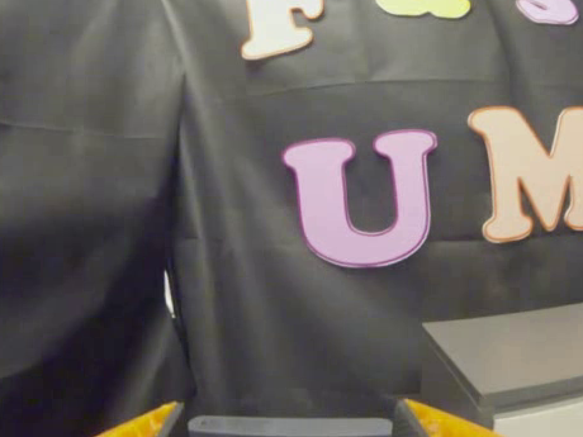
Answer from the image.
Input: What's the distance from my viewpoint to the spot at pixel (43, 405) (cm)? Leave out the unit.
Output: 41.6
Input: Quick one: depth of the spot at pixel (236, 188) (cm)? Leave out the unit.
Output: 85.3
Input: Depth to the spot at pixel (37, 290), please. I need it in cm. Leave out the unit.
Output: 44.5
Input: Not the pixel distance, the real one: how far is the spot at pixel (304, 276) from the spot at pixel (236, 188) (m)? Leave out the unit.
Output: 0.252
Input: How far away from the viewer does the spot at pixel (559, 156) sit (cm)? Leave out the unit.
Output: 71.4
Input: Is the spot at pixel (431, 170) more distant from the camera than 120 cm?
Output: No.
